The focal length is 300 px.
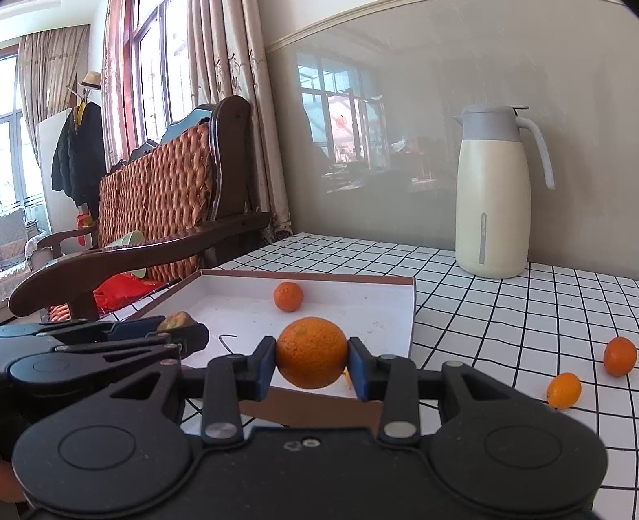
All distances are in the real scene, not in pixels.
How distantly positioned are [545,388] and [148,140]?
151.8cm

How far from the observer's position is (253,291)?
1.459 feet

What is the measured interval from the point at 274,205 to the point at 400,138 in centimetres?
39.3

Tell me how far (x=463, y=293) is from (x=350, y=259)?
0.24 m

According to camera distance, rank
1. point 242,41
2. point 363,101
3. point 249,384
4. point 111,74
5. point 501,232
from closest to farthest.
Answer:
1. point 249,384
2. point 501,232
3. point 363,101
4. point 242,41
5. point 111,74

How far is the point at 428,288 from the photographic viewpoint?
43.1 cm

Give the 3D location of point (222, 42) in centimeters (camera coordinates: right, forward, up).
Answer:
(-28.7, 71.8, 66.5)

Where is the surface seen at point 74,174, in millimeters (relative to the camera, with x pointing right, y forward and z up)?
(-1818, 1652, 664)

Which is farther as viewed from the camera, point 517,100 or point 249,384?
point 517,100

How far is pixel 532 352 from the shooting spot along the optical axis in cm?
25.4

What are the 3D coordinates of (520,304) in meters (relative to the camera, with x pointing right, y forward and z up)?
(0.275, 0.346, -0.057)

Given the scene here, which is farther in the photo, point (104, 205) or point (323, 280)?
point (104, 205)

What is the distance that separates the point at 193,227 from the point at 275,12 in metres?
0.68

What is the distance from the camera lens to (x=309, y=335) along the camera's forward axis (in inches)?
5.03

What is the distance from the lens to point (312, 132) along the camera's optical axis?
734mm

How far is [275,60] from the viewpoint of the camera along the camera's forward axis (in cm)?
72.2

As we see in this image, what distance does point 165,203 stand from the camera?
35.29 inches

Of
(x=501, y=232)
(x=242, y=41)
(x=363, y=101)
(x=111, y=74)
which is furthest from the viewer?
(x=111, y=74)

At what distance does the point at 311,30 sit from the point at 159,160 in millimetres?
681

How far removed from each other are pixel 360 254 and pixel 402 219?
0.14 m

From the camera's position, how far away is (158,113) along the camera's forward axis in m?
1.61

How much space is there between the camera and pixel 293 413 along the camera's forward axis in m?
0.21

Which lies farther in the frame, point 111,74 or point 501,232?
point 111,74
